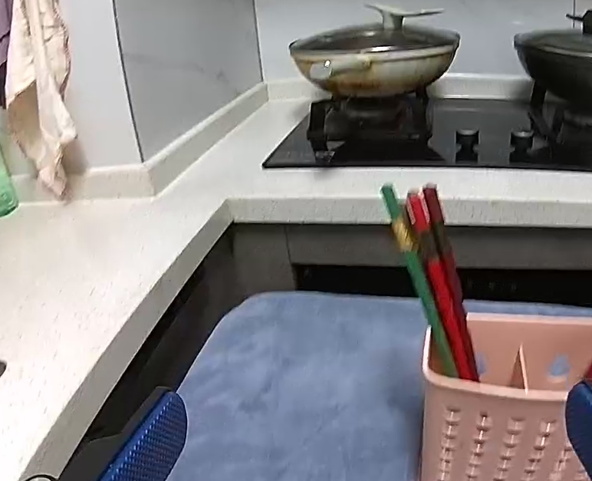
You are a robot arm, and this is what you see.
How far off is the lidded pale wok at (375, 58) from the pink plastic utensil basket at (513, 442)?
Answer:
roughly 24.9 inches
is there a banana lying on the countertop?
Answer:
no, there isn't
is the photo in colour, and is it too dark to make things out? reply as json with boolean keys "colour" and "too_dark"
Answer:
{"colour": true, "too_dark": false}
What's the distance to the lidded pale wok at (375, 58) from the camera position?
Answer:
roughly 28.2 inches
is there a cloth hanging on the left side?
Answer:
yes, there is
